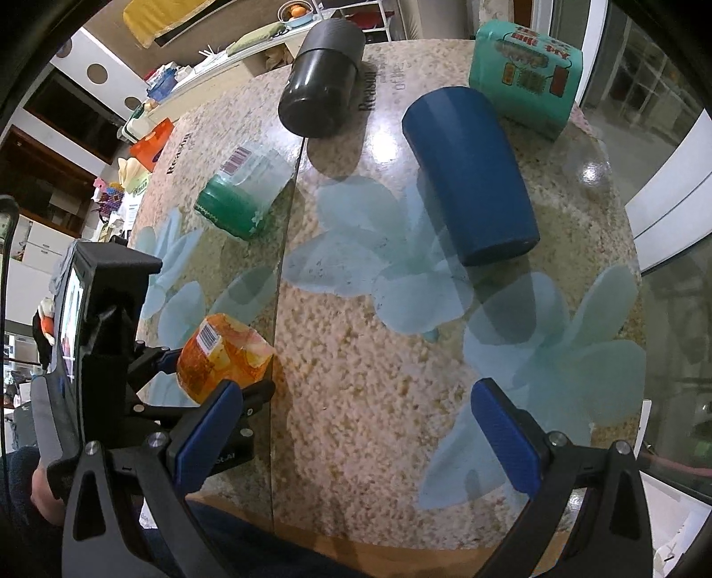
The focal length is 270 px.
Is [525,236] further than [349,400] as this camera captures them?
No

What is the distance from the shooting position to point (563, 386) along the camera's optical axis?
0.15m

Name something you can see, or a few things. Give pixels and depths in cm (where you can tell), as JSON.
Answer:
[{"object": "dark blue cup", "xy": [472, 174], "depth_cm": 14.1}, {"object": "black cylinder", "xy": [323, 87], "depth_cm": 18.7}, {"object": "teal box", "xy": [525, 71]}]

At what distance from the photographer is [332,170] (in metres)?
0.23

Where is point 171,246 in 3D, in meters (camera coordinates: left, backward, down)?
(0.236, -0.281, -0.070)

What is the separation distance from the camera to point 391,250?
20.6 cm

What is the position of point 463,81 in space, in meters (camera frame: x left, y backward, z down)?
(-0.120, -0.221, -0.254)

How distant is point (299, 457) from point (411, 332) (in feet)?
0.45

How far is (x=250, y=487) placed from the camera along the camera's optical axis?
199 millimetres

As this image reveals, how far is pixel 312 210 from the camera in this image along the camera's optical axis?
0.23 metres

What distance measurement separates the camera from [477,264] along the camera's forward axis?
179 millimetres

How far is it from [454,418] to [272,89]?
18.03 inches

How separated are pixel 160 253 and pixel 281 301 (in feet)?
0.71

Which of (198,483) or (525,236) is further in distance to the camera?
(525,236)

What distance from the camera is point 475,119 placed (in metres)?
0.14

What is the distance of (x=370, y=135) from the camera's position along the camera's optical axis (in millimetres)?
233

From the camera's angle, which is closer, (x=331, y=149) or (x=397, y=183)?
(x=397, y=183)

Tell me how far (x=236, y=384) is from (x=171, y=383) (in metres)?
0.22
